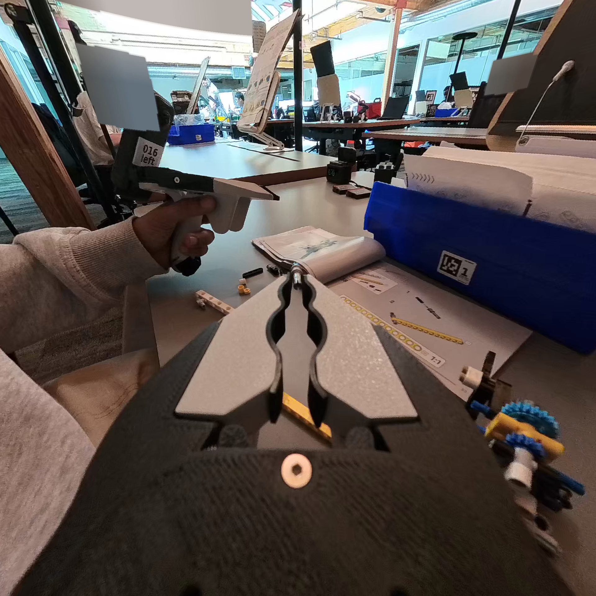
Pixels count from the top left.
**Question:** distance camera point <109, 408>
I need it in cm.
**Answer:** Around 23.5 cm.

**Question:** does the white beam @ <213, 301> sit further than 12 cm away from the lens
**Answer:** Yes.

**Question:** Which would the camera see as farther away: point <220, 198> or point <575, 273>?
**Answer:** Point <220, 198>.

**Question:** What is the distance between the camera and point <304, 209> (cm)?
**Answer:** Around 57.4 cm.

**Question:** Range to point <33, 459> (cm)?
**Answer:** Around 12.4 cm.

**Question:** Give the depth of point <477, 405> relative to the camera. I need it in cm.
**Answer:** Around 15.0 cm.

**Question:** How far is point <2, 542> from me, looking through this camera (cm)?
**Answer:** Around 10.2 cm.

**Question:** Distance of the white beam @ <213, 301> relative to point <220, 198> (cm)?
**Answer:** Around 11.7 cm.

